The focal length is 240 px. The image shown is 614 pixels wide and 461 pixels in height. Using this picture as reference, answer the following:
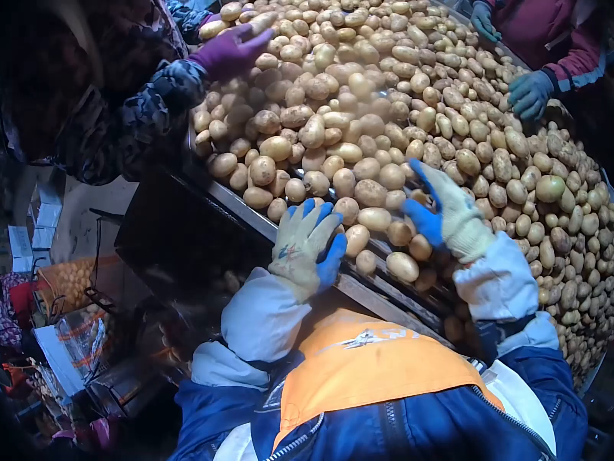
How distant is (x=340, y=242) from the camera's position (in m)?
0.364

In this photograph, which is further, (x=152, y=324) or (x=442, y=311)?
(x=152, y=324)

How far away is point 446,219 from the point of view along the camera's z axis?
0.275 m

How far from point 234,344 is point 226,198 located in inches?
10.04

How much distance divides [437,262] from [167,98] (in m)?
0.559

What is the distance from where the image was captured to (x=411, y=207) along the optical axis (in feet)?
1.063

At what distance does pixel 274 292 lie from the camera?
0.318 m

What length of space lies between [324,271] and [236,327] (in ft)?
0.498

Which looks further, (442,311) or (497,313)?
(442,311)

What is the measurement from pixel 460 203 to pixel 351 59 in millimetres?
438

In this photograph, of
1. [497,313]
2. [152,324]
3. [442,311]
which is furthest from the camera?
[152,324]

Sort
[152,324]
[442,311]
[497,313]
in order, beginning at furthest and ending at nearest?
[152,324] → [442,311] → [497,313]

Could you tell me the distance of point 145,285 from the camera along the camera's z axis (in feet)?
1.421

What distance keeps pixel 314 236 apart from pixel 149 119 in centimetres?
29.9

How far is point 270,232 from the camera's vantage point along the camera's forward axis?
15.99 inches

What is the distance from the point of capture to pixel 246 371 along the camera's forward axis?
0.284 meters

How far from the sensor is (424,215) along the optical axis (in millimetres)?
307

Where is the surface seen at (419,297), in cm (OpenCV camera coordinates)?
(22.7, 13.8, 42.7)

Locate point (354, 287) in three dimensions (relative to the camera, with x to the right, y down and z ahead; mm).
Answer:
(80, 96, 387)

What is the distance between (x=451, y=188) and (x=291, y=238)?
0.812ft

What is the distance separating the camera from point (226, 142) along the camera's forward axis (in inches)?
17.56

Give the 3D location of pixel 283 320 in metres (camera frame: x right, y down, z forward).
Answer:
(-0.033, 0.125, 0.309)
